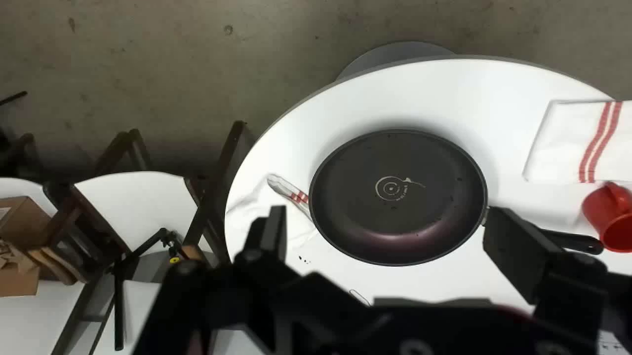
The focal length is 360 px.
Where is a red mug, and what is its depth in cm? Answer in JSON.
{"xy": [606, 206], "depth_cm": 61.7}
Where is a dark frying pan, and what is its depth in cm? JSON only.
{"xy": [398, 189], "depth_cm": 71.1}
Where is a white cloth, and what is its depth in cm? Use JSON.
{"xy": [582, 144], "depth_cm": 59.1}
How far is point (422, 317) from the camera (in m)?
0.09
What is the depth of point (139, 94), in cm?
153.8
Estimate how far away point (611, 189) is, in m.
0.62
